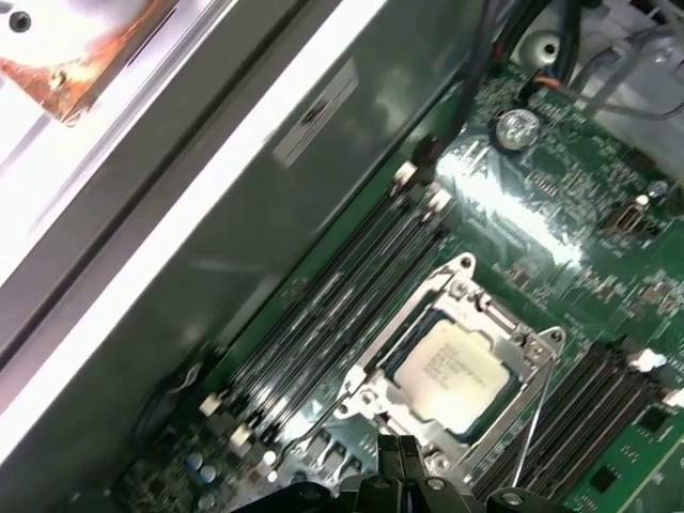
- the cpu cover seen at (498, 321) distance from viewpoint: 19.0 cm.
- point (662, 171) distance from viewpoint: 19.4 cm.
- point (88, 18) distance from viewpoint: 22.5 cm.
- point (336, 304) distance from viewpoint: 20.0 cm.
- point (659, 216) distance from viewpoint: 19.0 cm.
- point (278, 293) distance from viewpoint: 20.5 cm.
